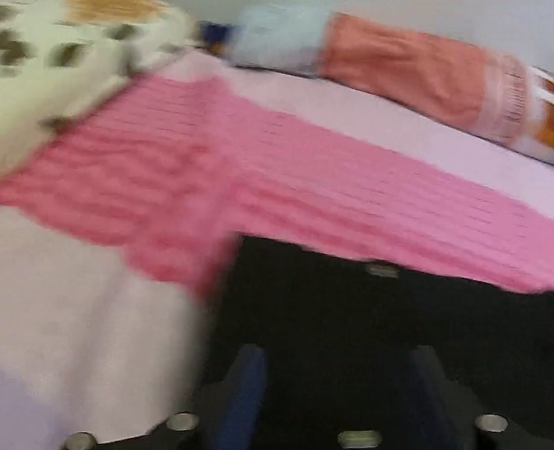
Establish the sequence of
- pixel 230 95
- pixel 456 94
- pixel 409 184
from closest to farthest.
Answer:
pixel 409 184 < pixel 230 95 < pixel 456 94

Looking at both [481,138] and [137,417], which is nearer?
[137,417]

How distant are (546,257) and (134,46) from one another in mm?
608

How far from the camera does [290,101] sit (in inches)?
19.16

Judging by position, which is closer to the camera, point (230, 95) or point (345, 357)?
point (345, 357)

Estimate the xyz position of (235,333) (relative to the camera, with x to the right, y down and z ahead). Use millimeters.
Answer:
(-23, 58, 188)

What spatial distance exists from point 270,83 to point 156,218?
312mm

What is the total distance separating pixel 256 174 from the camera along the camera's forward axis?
0.36 metres

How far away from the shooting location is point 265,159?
0.38m

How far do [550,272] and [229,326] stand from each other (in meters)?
0.35

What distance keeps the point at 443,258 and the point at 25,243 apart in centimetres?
38.9

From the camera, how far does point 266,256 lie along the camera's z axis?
22.2 cm

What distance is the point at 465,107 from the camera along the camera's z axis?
0.50m

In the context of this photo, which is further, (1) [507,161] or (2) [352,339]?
(1) [507,161]

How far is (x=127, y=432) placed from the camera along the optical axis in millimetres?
179

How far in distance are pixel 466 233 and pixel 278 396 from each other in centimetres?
27.2

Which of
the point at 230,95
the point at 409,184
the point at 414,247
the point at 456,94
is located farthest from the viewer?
the point at 456,94

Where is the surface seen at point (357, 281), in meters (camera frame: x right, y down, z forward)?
(0.051, 0.036, 0.223)

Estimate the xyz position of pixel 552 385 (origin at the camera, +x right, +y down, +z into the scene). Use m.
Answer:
(0.212, 0.124, 0.200)

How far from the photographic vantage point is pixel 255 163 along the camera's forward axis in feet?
1.23

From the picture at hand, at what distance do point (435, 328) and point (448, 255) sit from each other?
0.389 feet

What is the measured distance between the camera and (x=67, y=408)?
0.17 meters

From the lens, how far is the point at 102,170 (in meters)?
0.34
